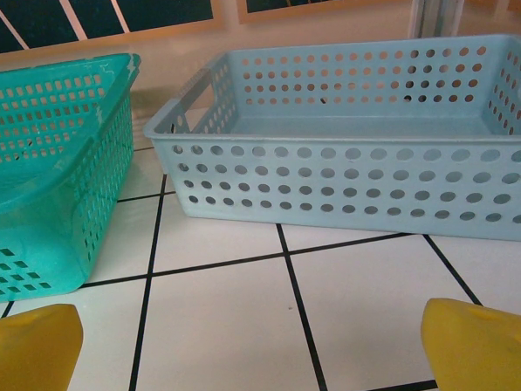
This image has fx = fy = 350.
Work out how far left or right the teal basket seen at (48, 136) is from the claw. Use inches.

8.6 inches left, roughly.

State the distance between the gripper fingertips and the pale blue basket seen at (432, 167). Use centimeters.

It's 16.6 centimeters.

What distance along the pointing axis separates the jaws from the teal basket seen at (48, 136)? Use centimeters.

About 30.3 centimeters along the axis.

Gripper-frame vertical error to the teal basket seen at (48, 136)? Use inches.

Go 1.7 inches down.

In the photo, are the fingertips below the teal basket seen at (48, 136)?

Yes.

